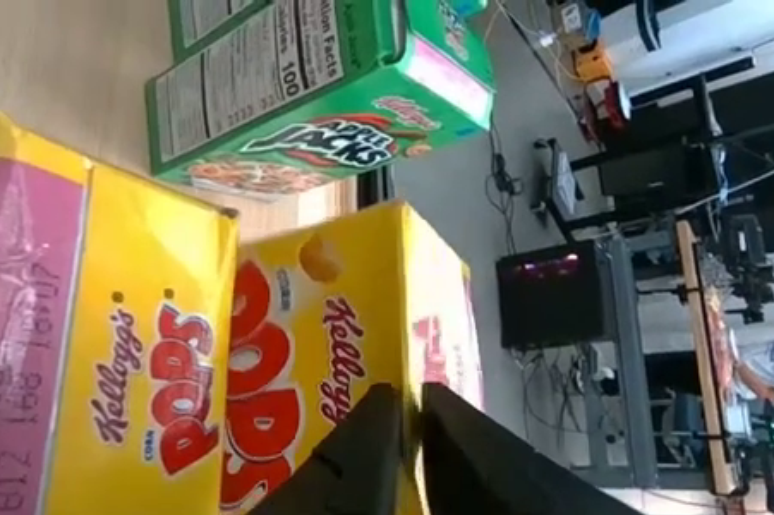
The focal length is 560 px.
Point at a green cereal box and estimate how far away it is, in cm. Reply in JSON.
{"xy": [340, 84], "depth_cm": 17.2}
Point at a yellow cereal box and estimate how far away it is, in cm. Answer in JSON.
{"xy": [16, 308], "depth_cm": 7.3}
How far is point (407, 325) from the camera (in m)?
0.110
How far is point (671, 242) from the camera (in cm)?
289.1
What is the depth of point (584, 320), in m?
2.634
